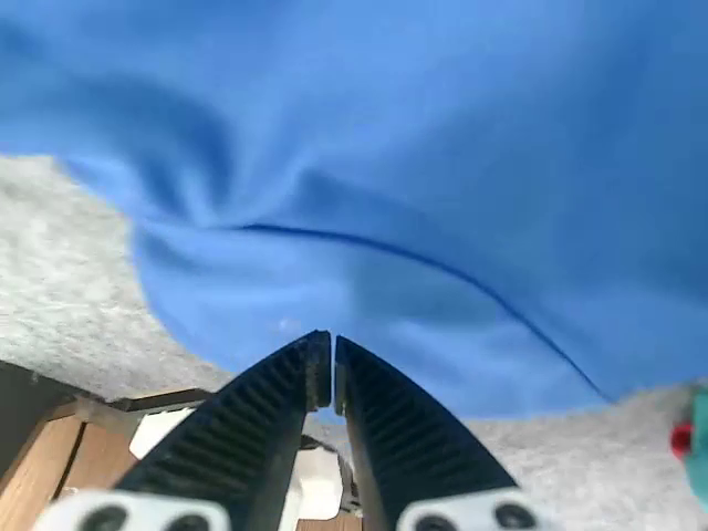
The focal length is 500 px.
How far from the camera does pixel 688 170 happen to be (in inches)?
3.97

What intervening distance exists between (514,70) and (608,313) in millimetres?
75

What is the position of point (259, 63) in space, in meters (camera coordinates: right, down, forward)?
(-0.021, -0.041, 0.102)

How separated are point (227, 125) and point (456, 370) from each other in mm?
103

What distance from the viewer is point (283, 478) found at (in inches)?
3.95

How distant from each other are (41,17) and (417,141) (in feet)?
0.27

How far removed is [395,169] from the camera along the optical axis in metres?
0.11

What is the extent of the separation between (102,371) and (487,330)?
172 mm

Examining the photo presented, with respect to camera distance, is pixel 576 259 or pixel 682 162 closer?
pixel 682 162

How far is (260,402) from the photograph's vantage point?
10.3 centimetres

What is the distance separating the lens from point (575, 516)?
0.24 meters

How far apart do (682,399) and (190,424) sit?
14.6 centimetres

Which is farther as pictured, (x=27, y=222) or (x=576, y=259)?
(x=27, y=222)

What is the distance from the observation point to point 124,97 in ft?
0.37

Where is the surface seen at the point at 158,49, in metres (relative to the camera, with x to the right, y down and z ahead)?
(-0.043, -0.045, 0.103)

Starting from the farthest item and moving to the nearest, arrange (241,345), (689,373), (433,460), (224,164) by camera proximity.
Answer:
(241,345) → (689,373) → (224,164) → (433,460)

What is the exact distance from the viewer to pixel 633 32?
8.5 centimetres

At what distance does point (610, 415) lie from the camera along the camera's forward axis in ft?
0.56

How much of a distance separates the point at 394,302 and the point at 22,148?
0.11 meters

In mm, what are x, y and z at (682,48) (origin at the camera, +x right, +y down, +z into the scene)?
(54, -37, 85)

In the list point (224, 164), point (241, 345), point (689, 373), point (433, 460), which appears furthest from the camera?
point (241, 345)

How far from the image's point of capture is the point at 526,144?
10.3 cm

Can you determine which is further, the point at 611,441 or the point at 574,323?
the point at 611,441
